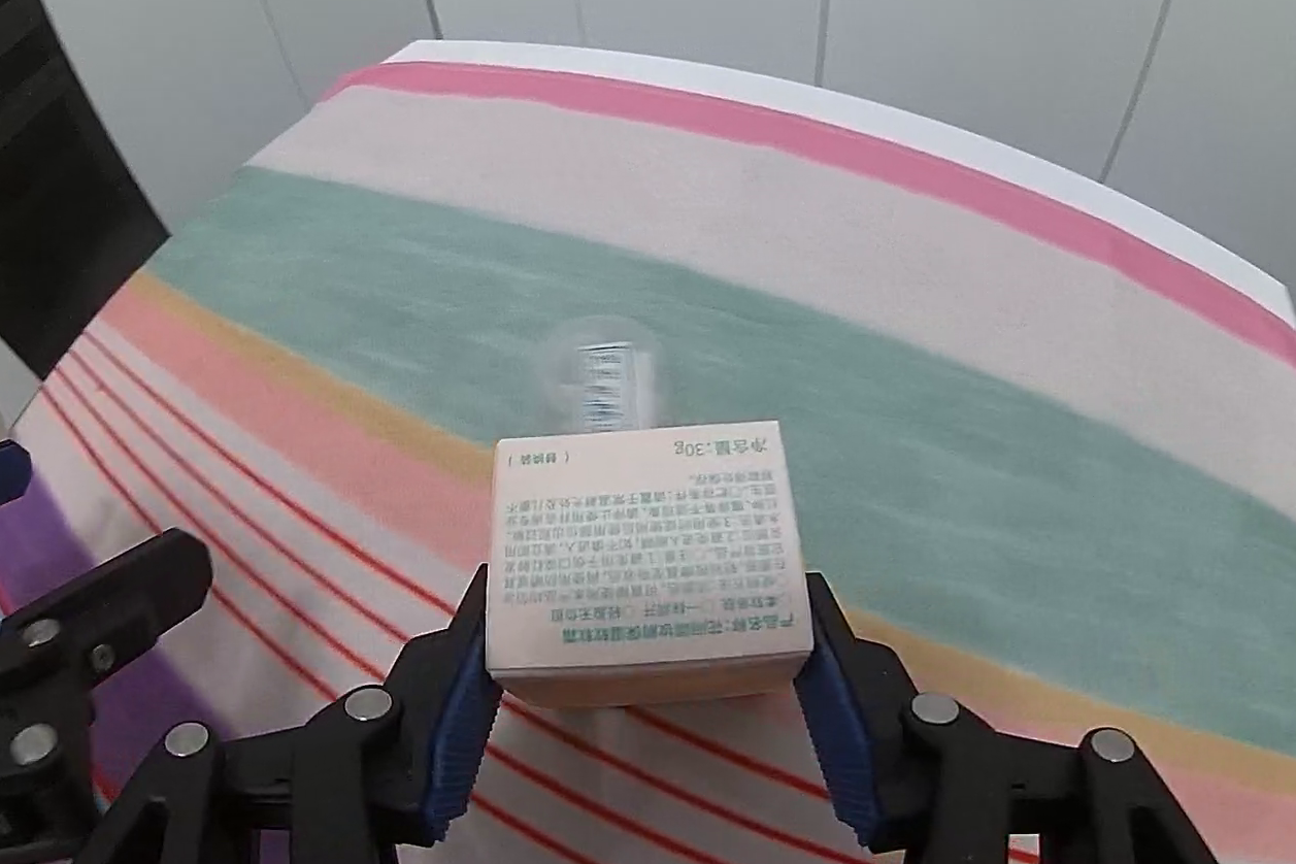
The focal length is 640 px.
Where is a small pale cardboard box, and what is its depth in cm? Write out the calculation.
Pixel: (648, 555)
Edge pixels: (488, 579), (801, 552)
Span in the image = √((801 − 488)² + (579 − 552)²) = 314 px
Real span ≈ 5.0 cm
Distance from the camera = focal length × real span / span in the image = 640 × 5.0 / 314 = 10.2 cm
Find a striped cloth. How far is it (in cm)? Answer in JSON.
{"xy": [952, 431], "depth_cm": 16.7}
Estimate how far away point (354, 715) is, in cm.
7.0
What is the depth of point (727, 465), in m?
0.106
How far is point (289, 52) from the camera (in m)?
0.949
